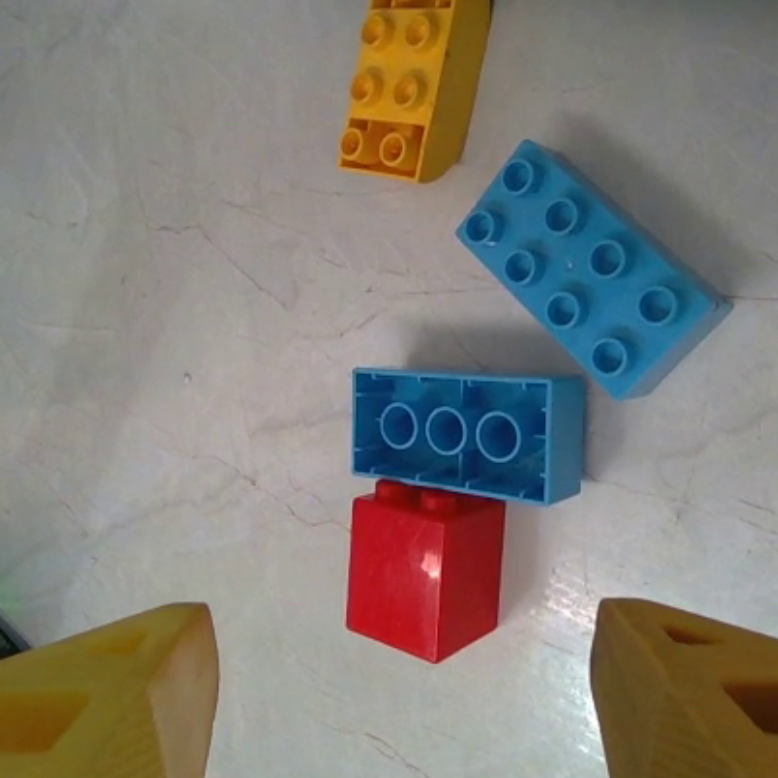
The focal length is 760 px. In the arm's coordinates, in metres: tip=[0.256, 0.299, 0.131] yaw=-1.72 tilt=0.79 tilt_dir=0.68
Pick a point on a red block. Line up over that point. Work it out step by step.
Red block: pixel (426, 546)
Spot straight below the gripper: (688, 510)
Error right in the picture ≈ -0.058 m
Error up in the picture ≈ -0.011 m
Picture right, in the arm's axes = (cos(yaw), sin(yaw)) = (cos(-1.72), sin(-1.72)) = (-0.149, -0.989)
Picture up, in the arm's axes = (-sin(yaw), cos(yaw)) = (0.989, -0.149)
Move = error right × picture right + error up × picture up = -0.058 × (-0.149, -0.989) + (-0.011) × (0.989, -0.149) = (-0.002, 0.059) m
Goal = tip + move = (0.256, 0.299) + (-0.002, 0.059) = (0.254, 0.358) m
Distance to move = √((-0.002)² + 0.059²) = 0.059 m
Lined up before moving (within 0.02 m)? 0.059 ≥ 0.02, so no
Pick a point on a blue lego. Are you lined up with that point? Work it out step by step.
Blue lego: pixel (598, 281)
Spot straight below the gripper: (688, 510)
Error right in the picture ≈ -0.013 m
Error up in the picture ≈ 0.056 m
Picture right, in the arm's axes = (cos(yaw), sin(yaw)) = (cos(-1.72), sin(-1.72)) = (-0.149, -0.989)
Picture up, in the arm's axes = (-sin(yaw), cos(yaw)) = (0.989, -0.149)
Move = error right × picture right + error up × picture up = -0.013 × (-0.149, -0.989) + 0.056 × (0.989, -0.149) = (0.057, 0.005) m
Goal = tip + move = (0.256, 0.299) + (0.057, 0.005) = (0.313, 0.304) m
Distance to move = √(0.057² + 0.005²) = 0.057 m
Lined up (within 0.02 m)? 0.057 ≥ 0.02, so no
